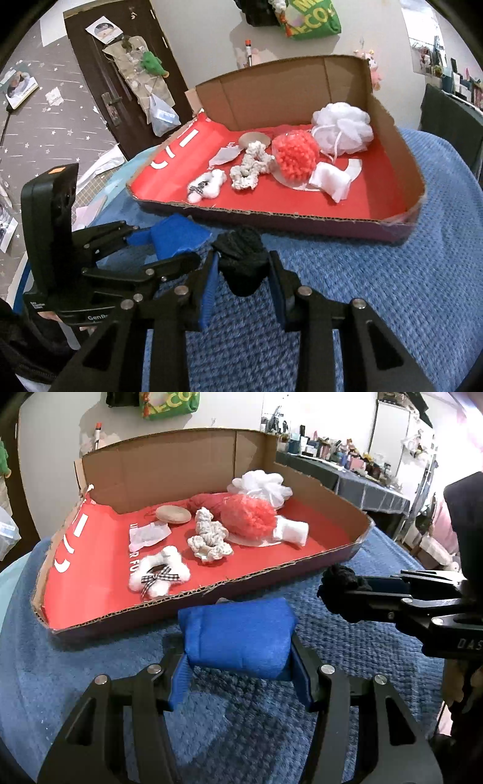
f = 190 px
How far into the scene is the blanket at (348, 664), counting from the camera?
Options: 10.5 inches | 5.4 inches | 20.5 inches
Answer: 5.4 inches
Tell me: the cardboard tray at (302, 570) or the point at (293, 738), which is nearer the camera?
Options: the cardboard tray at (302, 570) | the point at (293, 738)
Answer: the point at (293, 738)
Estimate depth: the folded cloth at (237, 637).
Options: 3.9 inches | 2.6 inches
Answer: 3.9 inches
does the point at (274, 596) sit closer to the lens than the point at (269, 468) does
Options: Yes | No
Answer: Yes
